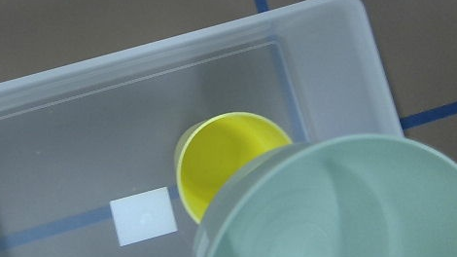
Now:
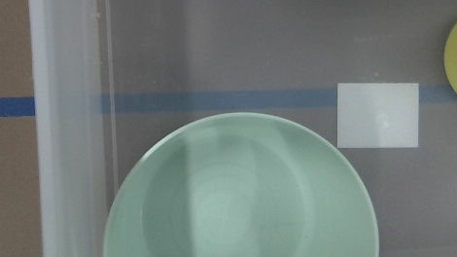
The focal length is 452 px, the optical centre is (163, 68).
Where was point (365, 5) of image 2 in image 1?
[116, 142]
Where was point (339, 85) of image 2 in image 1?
[111, 202]
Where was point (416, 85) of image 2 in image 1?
[165, 188]
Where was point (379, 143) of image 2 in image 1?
[149, 235]
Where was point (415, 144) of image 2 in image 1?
[174, 229]
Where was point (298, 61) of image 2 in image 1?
[77, 194]
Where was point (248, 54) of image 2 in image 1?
[40, 198]
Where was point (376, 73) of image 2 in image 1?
[135, 187]
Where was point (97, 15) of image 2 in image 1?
out of view
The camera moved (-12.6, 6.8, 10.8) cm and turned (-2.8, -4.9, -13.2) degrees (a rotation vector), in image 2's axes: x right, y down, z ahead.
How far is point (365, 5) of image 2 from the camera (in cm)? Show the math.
In image 1: (116, 142)
Lens distortion: small
Corrected for the turn = (116, 142) rotated by (2.8, 4.9, 13.2) degrees = (142, 111)
Parallax in x = 142 - 365 = -223 px
Pixels from centre = 142 - 163 = -21 px
Depth = (focal length * move right - pixels from centre * move ahead) / parallax = (452 * (-12.6) - (-21) * 10.8) / (-223) = (-5695.2 - (-226.8)) / (-223) = -5468.4 / (-223) = 24.5 cm
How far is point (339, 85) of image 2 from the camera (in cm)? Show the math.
In image 1: (111, 202)
Lens distortion: small
Corrected for the turn = (111, 202) rotated by (2.8, 4.9, 13.2) degrees = (124, 167)
Parallax in x = 124 - 339 = -215 px
Pixels from centre = 124 - 163 = -39 px
Depth = (focal length * move right - pixels from centre * move ahead) / parallax = (452 * (-12.6) - (-39) * 10.8) / (-215) = (-5695.2 - (-421.2)) / (-215) = -5274 / (-215) = 24.5 cm
